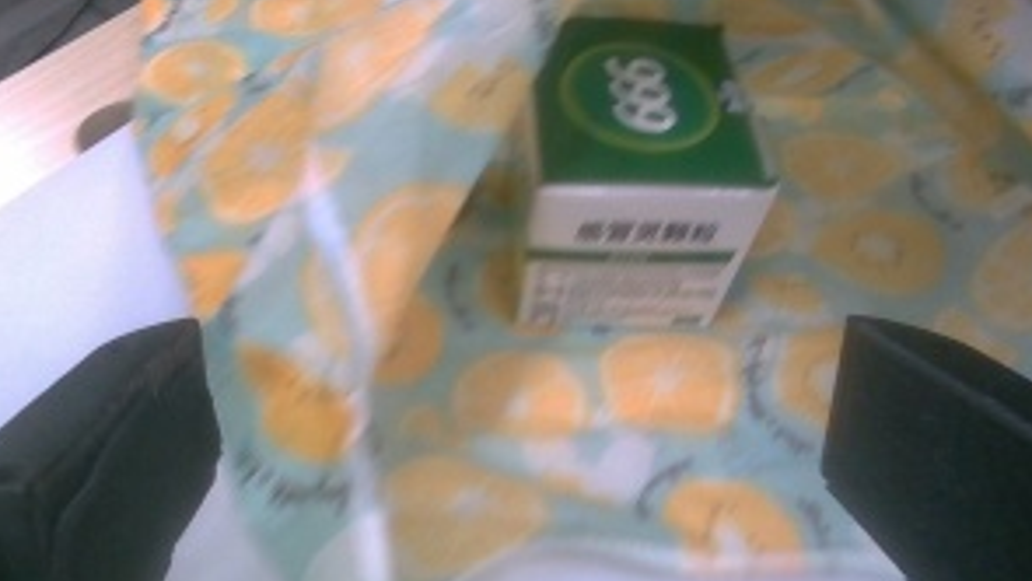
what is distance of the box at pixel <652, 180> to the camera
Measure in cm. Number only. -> 23.2
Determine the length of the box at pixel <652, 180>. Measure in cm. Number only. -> 11.0
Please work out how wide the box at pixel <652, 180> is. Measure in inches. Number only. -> 2.9
